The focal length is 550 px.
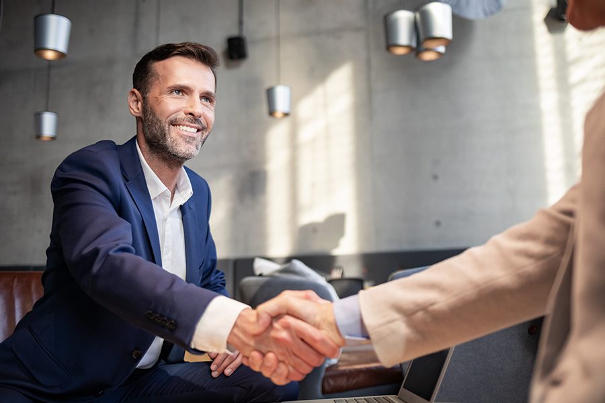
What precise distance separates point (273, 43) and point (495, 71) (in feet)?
9.01

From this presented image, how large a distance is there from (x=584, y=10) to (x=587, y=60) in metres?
6.01

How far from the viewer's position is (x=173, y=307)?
123cm

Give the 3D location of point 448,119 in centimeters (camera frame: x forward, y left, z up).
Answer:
(634, -169, 96)

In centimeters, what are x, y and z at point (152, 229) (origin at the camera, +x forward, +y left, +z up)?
(164, 45, -8)

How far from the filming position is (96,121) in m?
7.44

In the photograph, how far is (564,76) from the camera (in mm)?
6023

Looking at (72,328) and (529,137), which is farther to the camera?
(529,137)

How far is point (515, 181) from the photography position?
19.9ft

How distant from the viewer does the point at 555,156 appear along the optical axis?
5969mm

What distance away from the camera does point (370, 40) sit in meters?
6.70

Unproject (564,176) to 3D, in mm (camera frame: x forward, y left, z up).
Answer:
(5934, -2848, 274)

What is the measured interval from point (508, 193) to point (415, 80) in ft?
5.61

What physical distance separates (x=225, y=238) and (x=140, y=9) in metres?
3.46

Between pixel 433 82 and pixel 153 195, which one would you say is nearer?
pixel 153 195

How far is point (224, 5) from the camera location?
7.27 metres

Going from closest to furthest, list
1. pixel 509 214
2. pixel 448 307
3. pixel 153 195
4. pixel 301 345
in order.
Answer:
pixel 448 307
pixel 301 345
pixel 153 195
pixel 509 214

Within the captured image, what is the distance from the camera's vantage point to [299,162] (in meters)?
6.74

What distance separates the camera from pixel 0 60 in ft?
26.3

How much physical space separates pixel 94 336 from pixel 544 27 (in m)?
6.19

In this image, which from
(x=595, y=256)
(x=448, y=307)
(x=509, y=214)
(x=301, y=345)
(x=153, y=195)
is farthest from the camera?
(x=509, y=214)

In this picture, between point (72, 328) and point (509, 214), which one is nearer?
point (72, 328)

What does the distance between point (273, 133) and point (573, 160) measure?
346 centimetres
